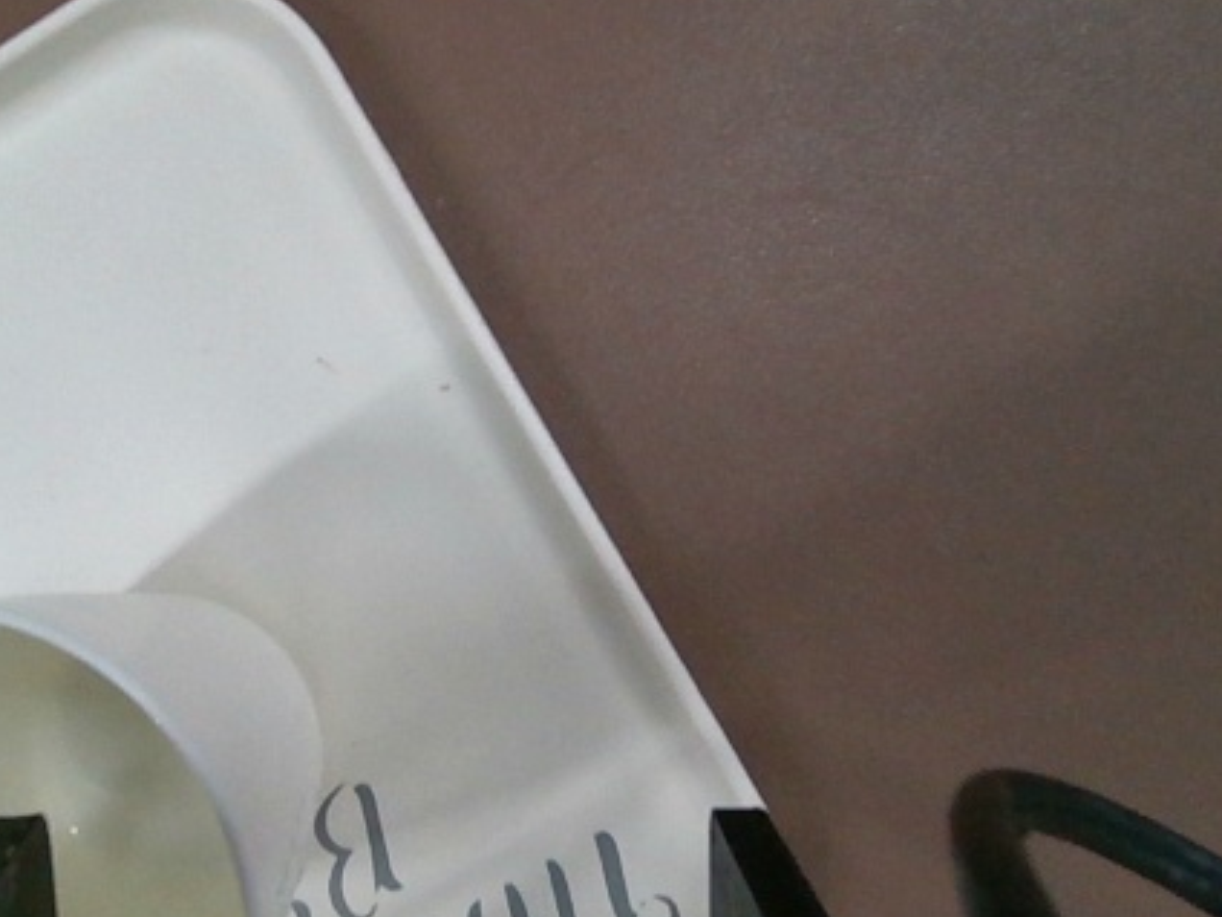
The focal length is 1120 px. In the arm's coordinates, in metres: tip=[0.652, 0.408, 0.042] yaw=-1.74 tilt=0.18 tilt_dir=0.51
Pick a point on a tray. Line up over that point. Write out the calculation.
Tray: at (116, 318)
Spot straight below the gripper: (418, 754)
Offset right in the image ≈ -0.055 m
Offset up in the image ≈ 0.081 m
Image right, in the arm's axes = (cos(yaw), sin(yaw)) = (cos(-1.74), sin(-1.74)) = (-0.168, -0.986)
Image up, in the arm's axes = (-sin(yaw), cos(yaw)) = (0.986, -0.168)
Move = offset right × image right + offset up × image up = -0.055 × (-0.168, -0.986) + 0.081 × (0.986, -0.168) = (0.089, 0.041) m
Target = tip + move = (0.652, 0.408) + (0.089, 0.041) = (0.741, 0.449) m
Distance to move = √(0.089² + 0.041²) = 0.098 m
Lined up already (within 0.02 m)? 0.098 ≥ 0.02, so no
